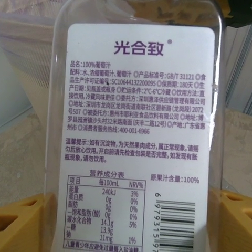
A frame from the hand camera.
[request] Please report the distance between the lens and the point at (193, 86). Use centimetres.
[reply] It's about 7.9cm away.
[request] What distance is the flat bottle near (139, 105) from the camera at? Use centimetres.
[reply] Approximately 8.1cm.
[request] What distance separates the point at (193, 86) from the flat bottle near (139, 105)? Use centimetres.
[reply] Just about 2.2cm.
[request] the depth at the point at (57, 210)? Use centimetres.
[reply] It's about 8.2cm away.
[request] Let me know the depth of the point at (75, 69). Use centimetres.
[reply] I'd estimate 8.4cm.
